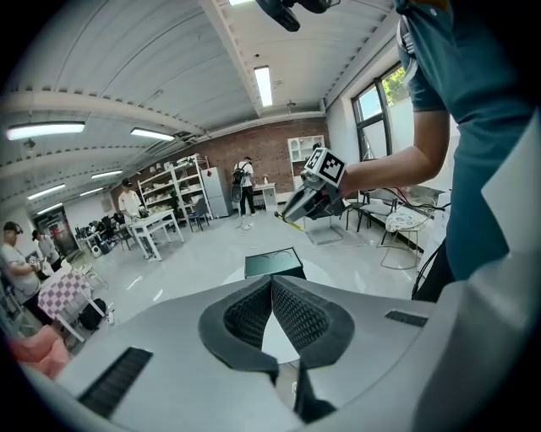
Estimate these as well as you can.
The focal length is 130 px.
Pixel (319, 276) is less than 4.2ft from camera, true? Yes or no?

yes

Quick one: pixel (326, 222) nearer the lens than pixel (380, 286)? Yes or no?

no

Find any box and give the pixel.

(272, 264)

